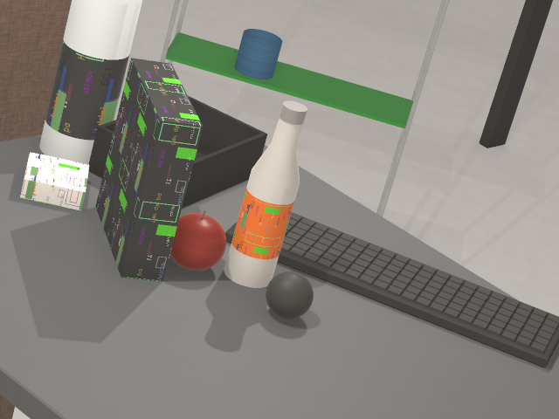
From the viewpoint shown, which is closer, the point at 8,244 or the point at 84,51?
the point at 8,244

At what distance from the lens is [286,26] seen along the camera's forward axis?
6.085 meters

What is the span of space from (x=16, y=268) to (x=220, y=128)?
50.8cm

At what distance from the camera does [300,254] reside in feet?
7.852

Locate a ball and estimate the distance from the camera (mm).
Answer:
(289, 295), 2230 mm

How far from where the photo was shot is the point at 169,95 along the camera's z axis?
2243mm

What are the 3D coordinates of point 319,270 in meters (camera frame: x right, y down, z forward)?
(0.050, 0.076, 2.379)

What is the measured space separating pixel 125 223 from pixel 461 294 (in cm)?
44.8

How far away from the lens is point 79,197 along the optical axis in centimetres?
237.6

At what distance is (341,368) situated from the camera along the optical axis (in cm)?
218.8

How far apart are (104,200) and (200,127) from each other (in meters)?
0.236

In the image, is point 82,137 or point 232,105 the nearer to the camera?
point 82,137

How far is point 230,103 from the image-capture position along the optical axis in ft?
17.599

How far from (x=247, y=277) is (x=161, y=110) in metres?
0.247

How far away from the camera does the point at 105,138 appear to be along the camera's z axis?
246.9cm

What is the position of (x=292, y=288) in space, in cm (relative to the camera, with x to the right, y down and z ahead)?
(1.5, 9.3, 223.2)

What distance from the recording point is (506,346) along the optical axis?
7.635 ft
